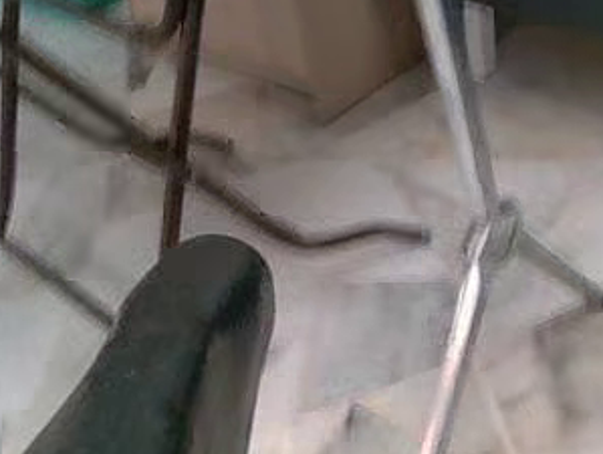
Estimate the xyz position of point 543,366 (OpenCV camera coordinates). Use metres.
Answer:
(0.303, 0.174, 0.997)

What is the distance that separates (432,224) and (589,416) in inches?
16.03

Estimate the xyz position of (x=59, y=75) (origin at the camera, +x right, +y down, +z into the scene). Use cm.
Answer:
(-20.7, -13.1, 74.2)

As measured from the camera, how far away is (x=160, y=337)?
7.7 centimetres

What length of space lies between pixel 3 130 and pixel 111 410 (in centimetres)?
115.9

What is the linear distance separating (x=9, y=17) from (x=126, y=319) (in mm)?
1076

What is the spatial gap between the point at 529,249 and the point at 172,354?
0.809 meters

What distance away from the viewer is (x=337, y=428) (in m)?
0.992

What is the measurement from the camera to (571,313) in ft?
3.444

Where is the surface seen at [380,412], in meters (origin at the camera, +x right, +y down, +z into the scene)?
(0.098, 0.227, 0.996)

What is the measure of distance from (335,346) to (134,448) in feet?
3.411

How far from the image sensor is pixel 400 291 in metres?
1.146

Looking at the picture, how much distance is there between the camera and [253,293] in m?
0.097

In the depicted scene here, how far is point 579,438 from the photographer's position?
2.981 ft

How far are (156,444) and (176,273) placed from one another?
0.032 metres

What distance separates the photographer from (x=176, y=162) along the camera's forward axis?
86.2 cm

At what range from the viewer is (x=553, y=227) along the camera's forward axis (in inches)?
46.55

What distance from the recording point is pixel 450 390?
78.8cm
